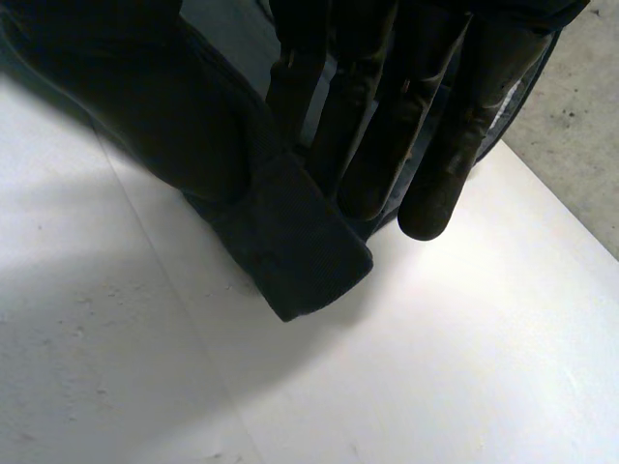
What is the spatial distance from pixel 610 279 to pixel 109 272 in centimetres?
47.2

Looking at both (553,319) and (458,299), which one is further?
(553,319)

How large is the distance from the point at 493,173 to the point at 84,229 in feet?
1.26

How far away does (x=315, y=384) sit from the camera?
0.12 m

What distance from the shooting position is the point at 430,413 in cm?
13.5

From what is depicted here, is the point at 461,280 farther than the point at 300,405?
Yes

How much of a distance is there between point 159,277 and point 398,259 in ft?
0.38

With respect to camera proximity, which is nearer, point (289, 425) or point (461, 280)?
point (289, 425)

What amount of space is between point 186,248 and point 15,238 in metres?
0.04

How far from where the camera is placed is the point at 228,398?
0.10 m

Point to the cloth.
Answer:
(300, 251)

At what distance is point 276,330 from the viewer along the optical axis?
119 millimetres

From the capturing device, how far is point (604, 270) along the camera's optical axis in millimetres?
400

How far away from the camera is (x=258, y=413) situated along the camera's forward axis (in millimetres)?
100

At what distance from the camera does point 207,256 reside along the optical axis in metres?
0.12

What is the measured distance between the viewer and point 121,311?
0.316 feet

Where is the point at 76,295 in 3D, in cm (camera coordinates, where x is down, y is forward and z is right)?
(1.6, 9.3, -5.6)

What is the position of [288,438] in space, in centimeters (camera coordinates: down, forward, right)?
(5.6, 10.0, -0.5)
